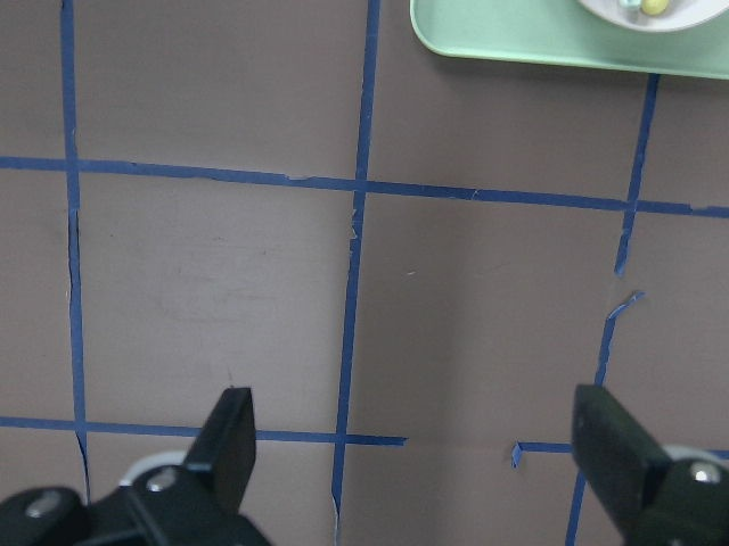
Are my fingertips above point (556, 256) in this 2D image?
no

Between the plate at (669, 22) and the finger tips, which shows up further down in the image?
the finger tips

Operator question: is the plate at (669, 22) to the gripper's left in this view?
no

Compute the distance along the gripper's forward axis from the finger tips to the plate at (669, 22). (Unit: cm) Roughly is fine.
32 centimeters

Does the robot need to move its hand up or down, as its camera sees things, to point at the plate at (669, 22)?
up

